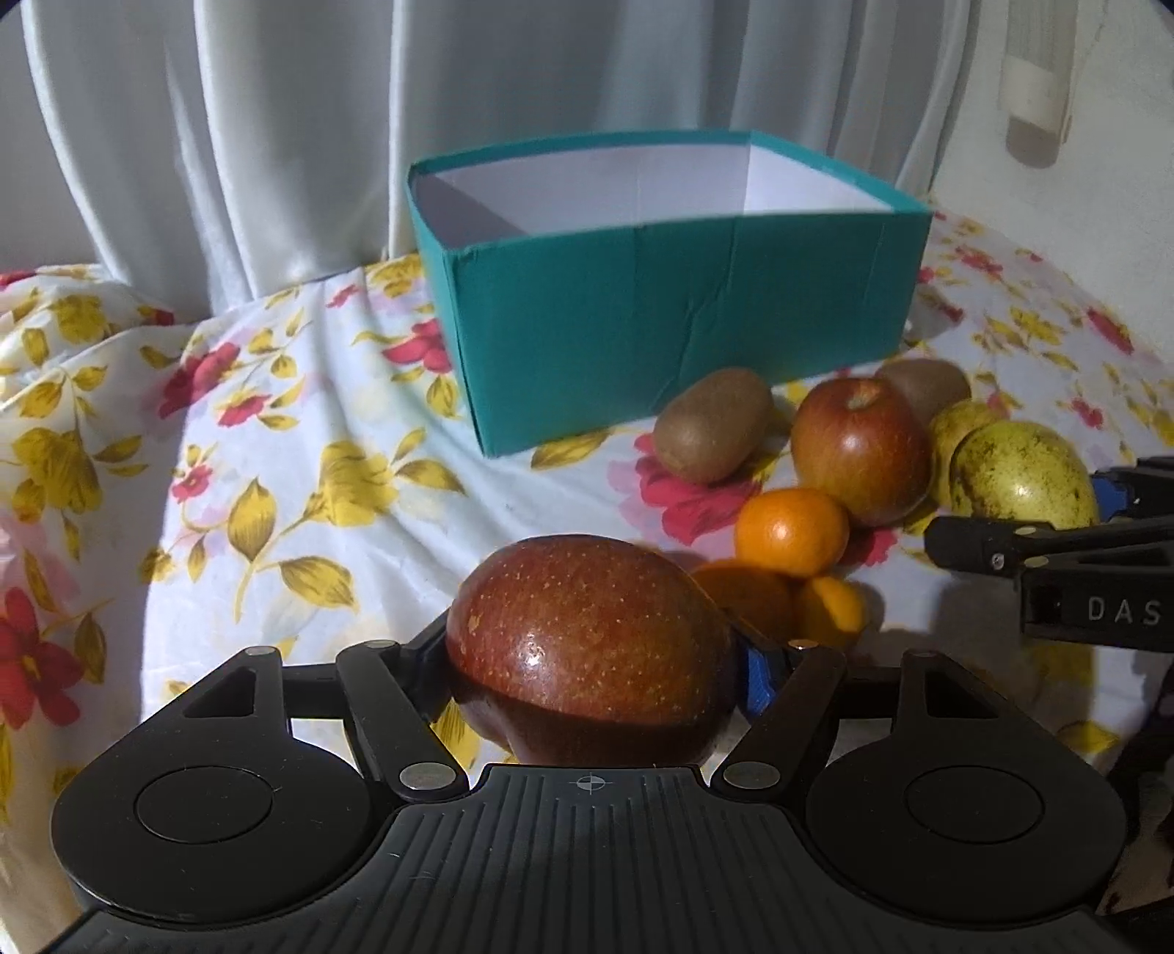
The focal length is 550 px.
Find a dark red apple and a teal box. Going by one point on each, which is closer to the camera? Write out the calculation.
Dark red apple: pixel (588, 650), depth ≈ 9.0 cm
Teal box: pixel (596, 273), depth ≈ 21.1 cm
Depths: 9.0 < 21.1
Closer to the camera: dark red apple
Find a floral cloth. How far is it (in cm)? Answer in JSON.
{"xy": [275, 472], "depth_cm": 26.4}
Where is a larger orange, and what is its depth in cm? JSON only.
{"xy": [792, 531], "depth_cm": 18.4}
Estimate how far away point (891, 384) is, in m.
0.213
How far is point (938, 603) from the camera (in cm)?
19.8
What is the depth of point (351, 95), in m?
0.324
